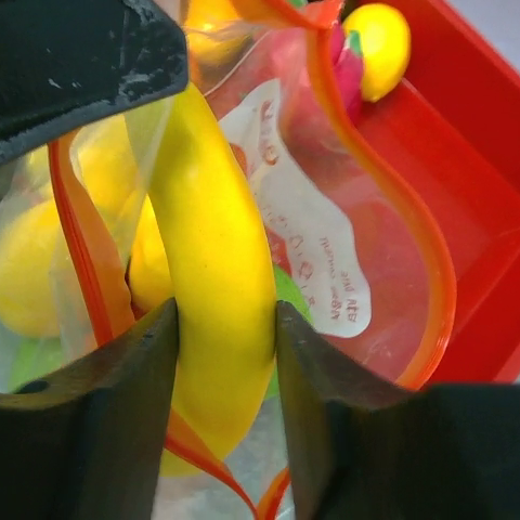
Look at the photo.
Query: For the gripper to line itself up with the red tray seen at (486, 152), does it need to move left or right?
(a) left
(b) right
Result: (b)
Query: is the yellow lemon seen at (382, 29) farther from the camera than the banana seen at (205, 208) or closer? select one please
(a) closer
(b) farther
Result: (b)
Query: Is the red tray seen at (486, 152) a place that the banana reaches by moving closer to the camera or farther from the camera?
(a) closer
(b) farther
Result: (b)
